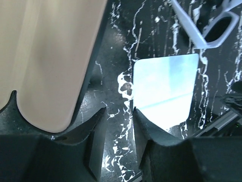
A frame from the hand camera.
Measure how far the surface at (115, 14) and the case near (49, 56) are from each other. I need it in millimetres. About 85 millimetres apart.
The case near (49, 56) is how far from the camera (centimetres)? Approximately 13.8 centimetres.
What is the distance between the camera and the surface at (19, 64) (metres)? 0.132 metres from the camera.
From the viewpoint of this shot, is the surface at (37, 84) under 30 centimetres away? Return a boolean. true
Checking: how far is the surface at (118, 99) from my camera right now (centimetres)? Roughly 20.0 centimetres from the viewpoint.
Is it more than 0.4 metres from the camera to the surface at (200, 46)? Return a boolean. false
